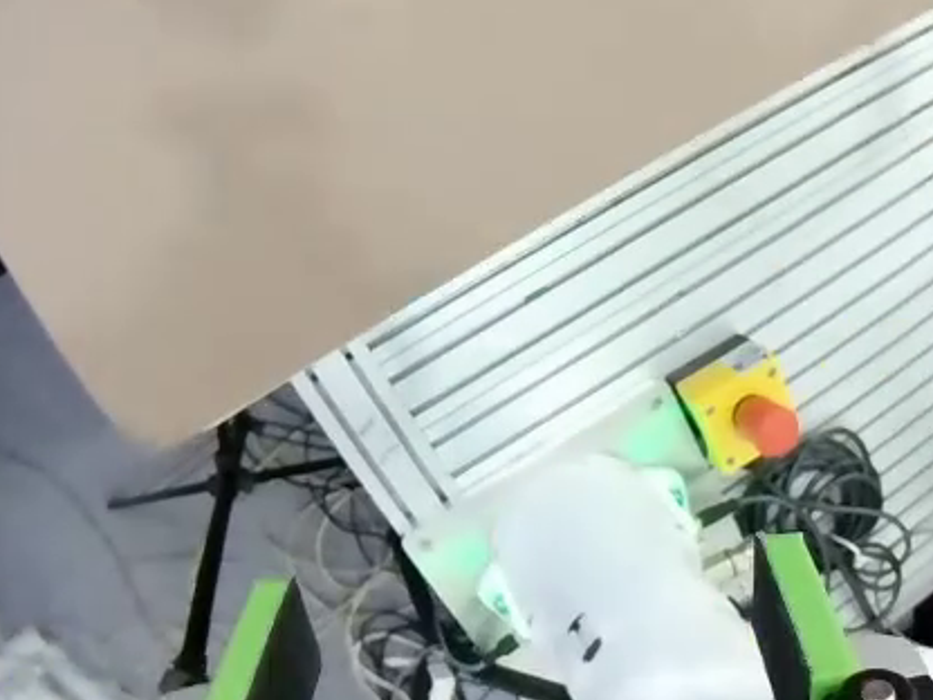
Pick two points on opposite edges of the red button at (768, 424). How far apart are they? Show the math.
Actual size: about 5.1 cm
Endpoints: (744, 399), (793, 449)
Size in the image = sqrt((793 - 744)^2 + (449 - 399)^2) = 70 px
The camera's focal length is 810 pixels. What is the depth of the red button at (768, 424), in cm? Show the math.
Depth = focal length * actual size / size in the image = 810 * 5.1 / 70 = 59.0 cm
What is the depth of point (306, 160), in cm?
39.3
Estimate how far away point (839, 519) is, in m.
0.709
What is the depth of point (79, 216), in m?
0.369
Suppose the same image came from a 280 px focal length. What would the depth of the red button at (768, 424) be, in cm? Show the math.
Depth = focal length * actual size / size in the image = 280 * 5.1 / 70 = 20.4 cm
